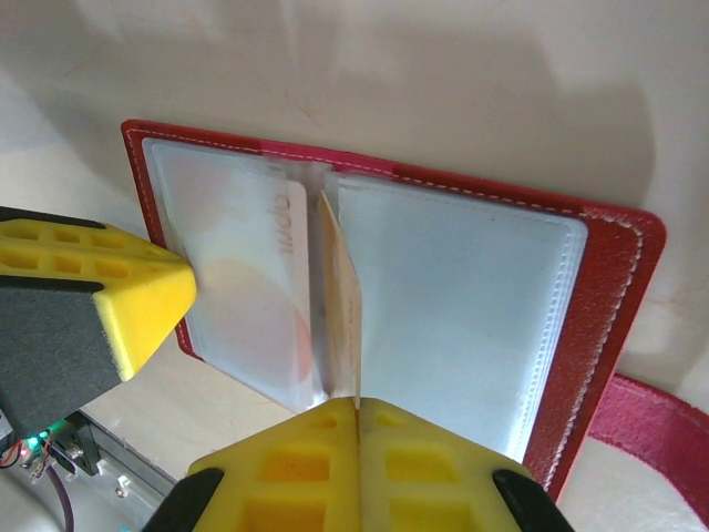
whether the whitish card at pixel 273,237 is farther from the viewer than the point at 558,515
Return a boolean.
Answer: True
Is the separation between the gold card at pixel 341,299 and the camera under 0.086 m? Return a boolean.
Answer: False
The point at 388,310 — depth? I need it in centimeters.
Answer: Approx. 11.7 cm.
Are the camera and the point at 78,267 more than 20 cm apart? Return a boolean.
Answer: False
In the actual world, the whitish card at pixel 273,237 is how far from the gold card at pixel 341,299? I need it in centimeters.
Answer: Approx. 2.8 cm.
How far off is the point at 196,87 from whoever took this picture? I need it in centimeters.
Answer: Approx. 13.0 cm.
